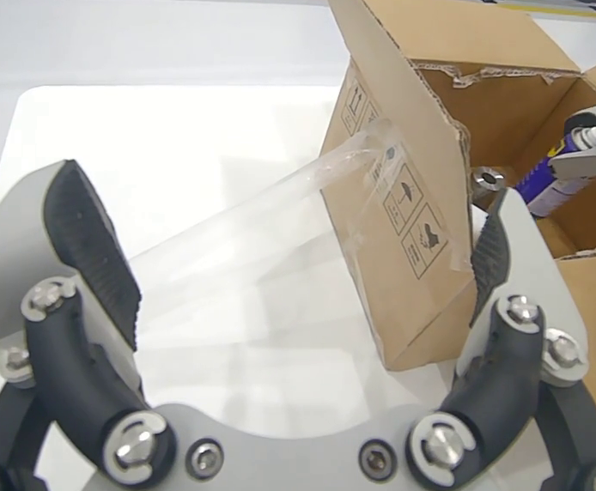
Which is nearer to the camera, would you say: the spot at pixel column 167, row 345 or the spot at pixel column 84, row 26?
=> spot at pixel column 167, row 345
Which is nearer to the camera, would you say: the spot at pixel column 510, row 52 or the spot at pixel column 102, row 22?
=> spot at pixel column 510, row 52
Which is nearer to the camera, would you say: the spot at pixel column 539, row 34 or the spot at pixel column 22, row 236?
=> spot at pixel column 22, row 236
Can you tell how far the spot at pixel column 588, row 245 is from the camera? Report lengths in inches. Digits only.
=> 19
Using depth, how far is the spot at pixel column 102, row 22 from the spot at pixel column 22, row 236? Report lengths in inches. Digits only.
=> 80
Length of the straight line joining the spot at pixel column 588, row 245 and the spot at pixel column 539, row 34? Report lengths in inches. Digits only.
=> 10
